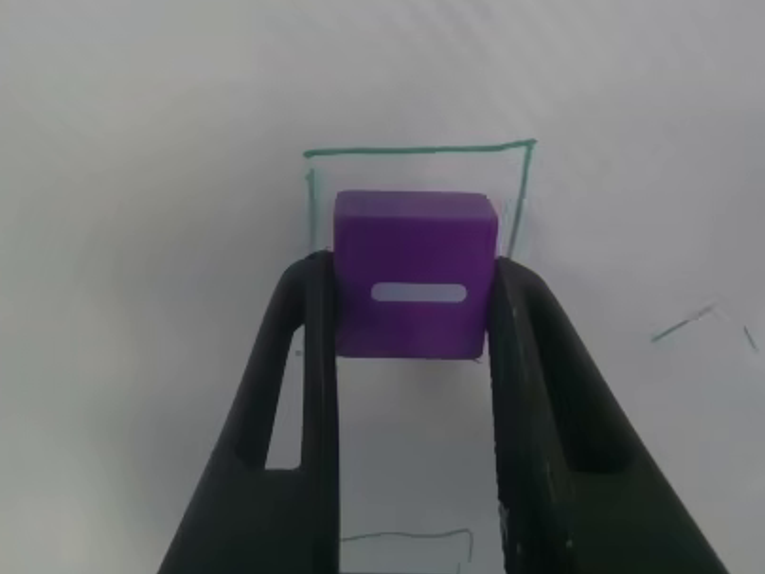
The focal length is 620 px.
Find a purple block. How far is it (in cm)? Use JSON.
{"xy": [413, 256], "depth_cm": 11.1}
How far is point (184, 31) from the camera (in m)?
0.11
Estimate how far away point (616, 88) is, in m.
0.12
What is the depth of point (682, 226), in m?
0.13
